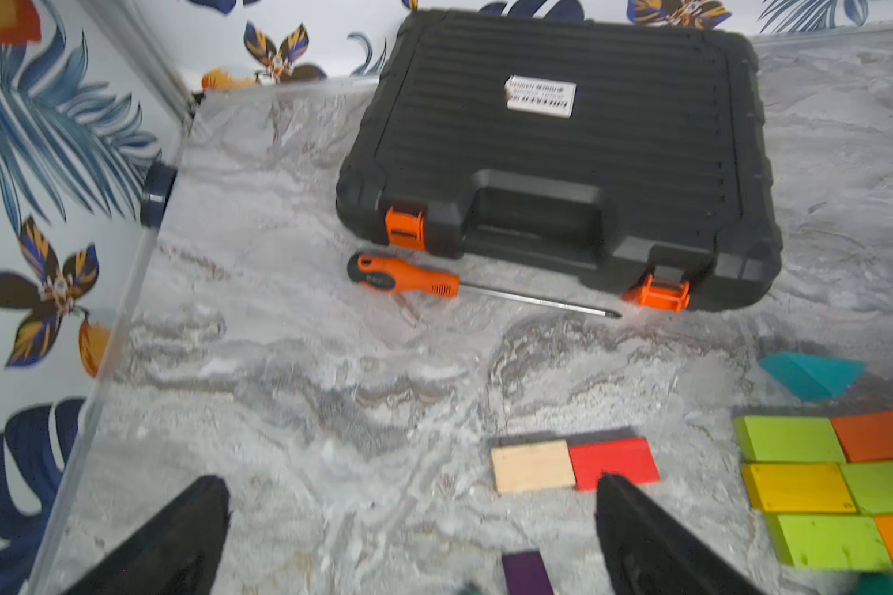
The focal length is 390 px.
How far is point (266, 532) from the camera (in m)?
0.312
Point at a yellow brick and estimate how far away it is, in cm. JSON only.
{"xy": [783, 487], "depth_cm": 27.7}
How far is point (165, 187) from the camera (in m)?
0.474
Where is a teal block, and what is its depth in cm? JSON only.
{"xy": [818, 378], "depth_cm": 28.9}
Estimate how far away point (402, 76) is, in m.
0.409
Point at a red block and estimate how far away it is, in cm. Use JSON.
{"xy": [622, 458], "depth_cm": 29.4}
